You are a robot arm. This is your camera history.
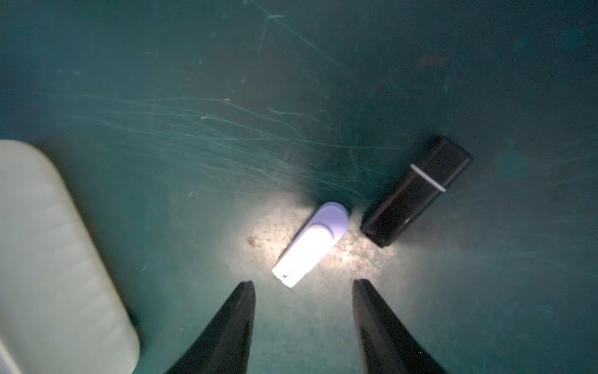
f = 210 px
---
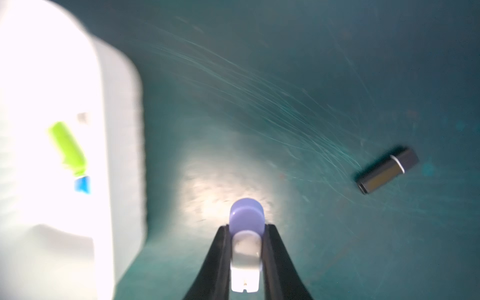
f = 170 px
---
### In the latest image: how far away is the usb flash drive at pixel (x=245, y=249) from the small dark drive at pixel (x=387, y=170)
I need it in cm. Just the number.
16.5

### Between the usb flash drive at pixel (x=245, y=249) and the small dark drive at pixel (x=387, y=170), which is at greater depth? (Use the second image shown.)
small dark drive

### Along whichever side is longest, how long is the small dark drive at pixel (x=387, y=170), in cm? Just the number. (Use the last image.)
6.4

